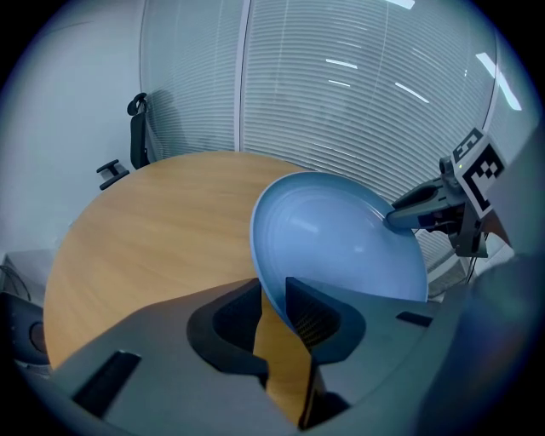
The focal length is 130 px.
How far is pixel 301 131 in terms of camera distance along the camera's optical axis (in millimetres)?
508

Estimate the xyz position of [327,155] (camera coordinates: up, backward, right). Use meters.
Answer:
(0.281, -0.529, 0.245)

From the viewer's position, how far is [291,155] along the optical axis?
596 mm

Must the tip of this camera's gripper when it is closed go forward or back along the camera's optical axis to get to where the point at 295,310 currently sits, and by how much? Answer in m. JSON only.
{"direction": "back", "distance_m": 0.027}

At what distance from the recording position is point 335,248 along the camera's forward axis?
146mm

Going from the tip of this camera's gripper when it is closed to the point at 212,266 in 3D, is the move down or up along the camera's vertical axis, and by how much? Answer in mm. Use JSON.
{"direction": "down", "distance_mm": 31}

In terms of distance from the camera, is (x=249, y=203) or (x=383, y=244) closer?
(x=383, y=244)

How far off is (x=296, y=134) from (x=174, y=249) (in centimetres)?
61.7

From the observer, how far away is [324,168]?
1.874ft

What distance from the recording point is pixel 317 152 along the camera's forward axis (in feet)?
1.77

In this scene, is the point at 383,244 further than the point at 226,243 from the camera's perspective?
No

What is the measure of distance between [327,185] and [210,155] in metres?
0.59

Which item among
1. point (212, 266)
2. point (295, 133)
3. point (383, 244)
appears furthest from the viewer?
point (295, 133)

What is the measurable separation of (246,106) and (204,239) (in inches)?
25.67

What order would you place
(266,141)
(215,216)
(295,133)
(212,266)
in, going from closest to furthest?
(212,266) < (215,216) < (295,133) < (266,141)

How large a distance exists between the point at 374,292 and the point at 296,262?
10.9 centimetres

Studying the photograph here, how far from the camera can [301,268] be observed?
12.9cm

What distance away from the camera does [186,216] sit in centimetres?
26.1

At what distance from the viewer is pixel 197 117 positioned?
0.63 m

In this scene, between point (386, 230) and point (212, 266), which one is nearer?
point (386, 230)

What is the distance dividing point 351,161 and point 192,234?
64.1 centimetres

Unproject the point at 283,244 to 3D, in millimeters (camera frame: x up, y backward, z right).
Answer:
(-30, -136, 10)

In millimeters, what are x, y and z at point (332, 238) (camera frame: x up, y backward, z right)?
(-27, -151, 73)

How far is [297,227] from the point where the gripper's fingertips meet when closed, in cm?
6.0

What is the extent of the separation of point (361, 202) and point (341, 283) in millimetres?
130

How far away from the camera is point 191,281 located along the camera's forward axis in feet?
0.57

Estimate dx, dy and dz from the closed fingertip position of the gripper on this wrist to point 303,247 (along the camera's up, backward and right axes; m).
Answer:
(0.019, -0.031, 0.026)
